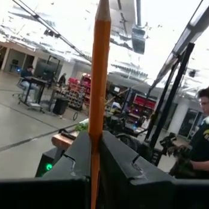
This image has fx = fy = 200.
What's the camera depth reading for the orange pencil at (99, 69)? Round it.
0.1 m
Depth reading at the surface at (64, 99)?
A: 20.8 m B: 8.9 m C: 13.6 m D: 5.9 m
D
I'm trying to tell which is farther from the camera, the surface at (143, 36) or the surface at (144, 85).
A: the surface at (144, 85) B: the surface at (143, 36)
A
